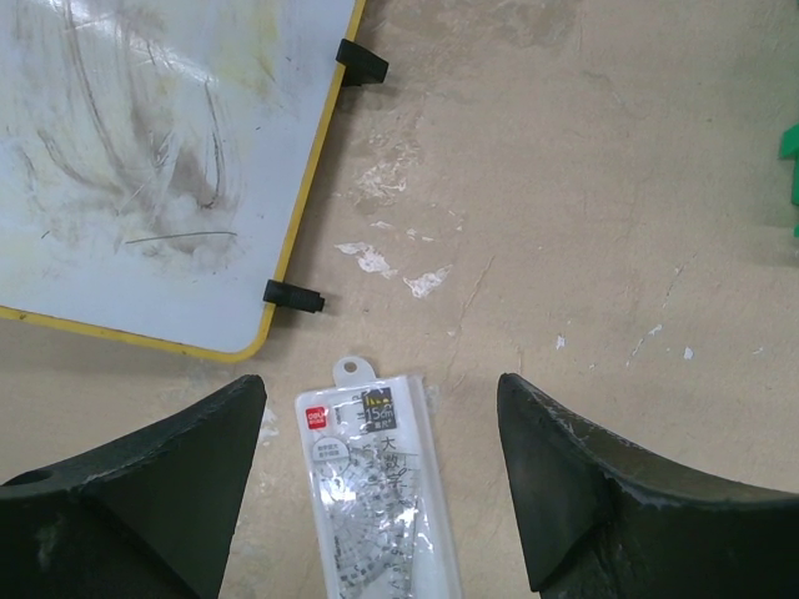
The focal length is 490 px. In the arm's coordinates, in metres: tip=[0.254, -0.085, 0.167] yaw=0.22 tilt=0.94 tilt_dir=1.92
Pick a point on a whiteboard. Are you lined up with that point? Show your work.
Whiteboard: at (159, 121)
Going straight down, the gripper lands at: (430, 369)
Gap right in the picture ≈ -0.135 m
Gap up in the picture ≈ 0.131 m
Picture right, in the arm's axes = (cos(yaw), sin(yaw)) = (cos(0.22), sin(0.22)) = (0.976, 0.218)
Picture up, in the arm's axes = (-sin(yaw), cos(yaw)) = (-0.218, 0.976)
Move = gap right × picture right + gap up × picture up = -0.135 × (0.976, 0.218) + 0.131 × (-0.218, 0.976) = (-0.160, 0.098) m
New position = tip + move = (0.254, -0.085) + (-0.160, 0.098) = (0.094, 0.013) m
Length of the move = √((-0.160)² + 0.098²) = 0.188 m
Lined up (within 0.02 m)? 0.188 ≥ 0.02, so no
